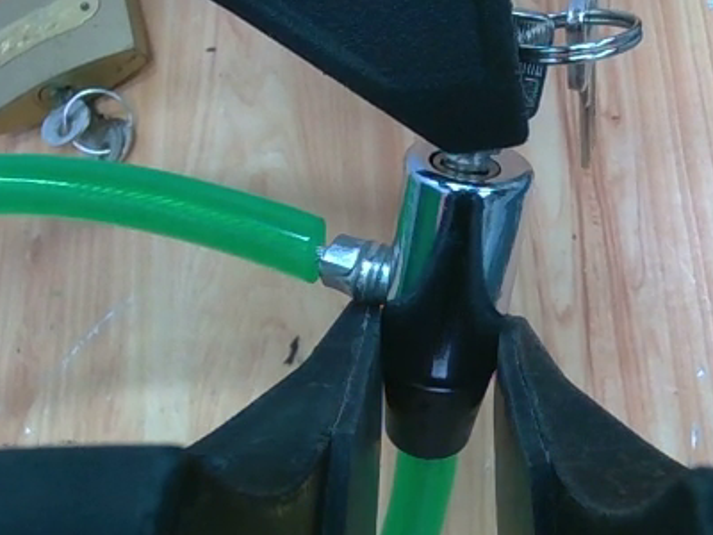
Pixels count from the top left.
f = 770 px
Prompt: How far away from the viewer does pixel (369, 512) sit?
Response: 11.8 cm

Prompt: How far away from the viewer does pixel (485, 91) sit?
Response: 10.2 cm

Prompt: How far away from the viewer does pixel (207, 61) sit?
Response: 28.1 cm

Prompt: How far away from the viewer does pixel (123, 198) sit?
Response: 14.6 cm

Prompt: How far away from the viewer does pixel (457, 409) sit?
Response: 13.4 cm

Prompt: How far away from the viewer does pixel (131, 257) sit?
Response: 27.4 cm

